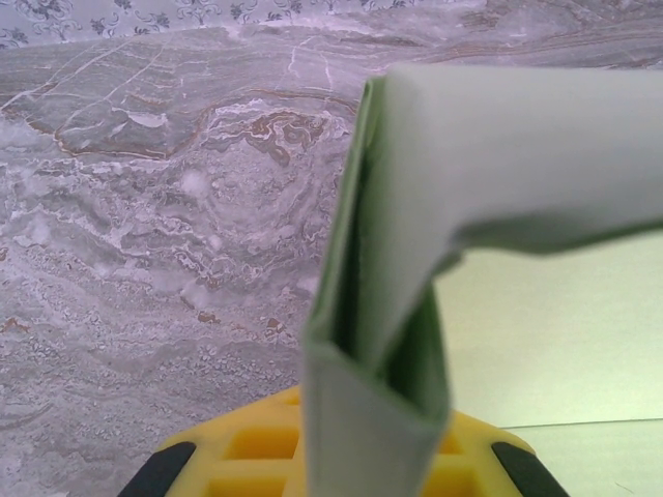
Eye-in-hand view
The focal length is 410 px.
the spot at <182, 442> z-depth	0.06 m
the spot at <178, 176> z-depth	0.25 m
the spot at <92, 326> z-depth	0.20 m
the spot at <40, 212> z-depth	0.24 m
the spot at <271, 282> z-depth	0.22 m
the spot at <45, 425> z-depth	0.18 m
